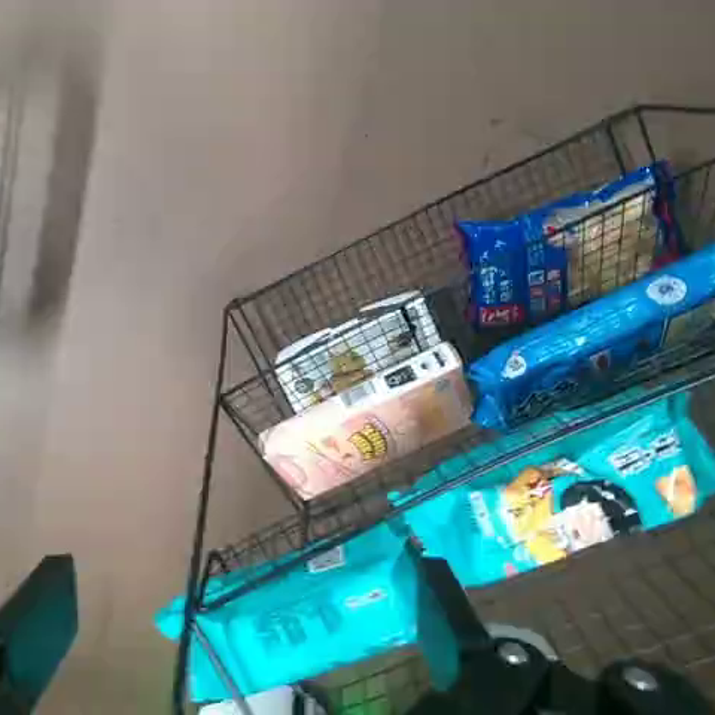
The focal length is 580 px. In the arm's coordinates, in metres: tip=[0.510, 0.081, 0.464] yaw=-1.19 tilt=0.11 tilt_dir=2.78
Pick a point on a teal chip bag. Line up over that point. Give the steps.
Teal chip bag: at (635, 472)
Spot straight below the gripper: (308, 325)
Error right in the image ≈ 0.138 m
Error up in the image ≈ -0.002 m
Image right, in the arm's axes = (cos(yaw), sin(yaw)) = (cos(-1.19), sin(-1.19)) = (0.372, -0.928)
Image up, in the arm's axes = (-sin(yaw), cos(yaw)) = (0.928, 0.372)
Move = error right × image right + error up × image up = 0.138 × (0.372, -0.928) + (-0.002) × (0.928, 0.372) = (0.049, -0.129) m
Goal = tip + move = (0.510, 0.081) + (0.049, -0.129) = (0.559, -0.048) m
Length of the move = √(0.049² + (-0.129)²) = 0.138 m
Lined up before moving (within 0.02 m)? 0.138 ≥ 0.02, so no
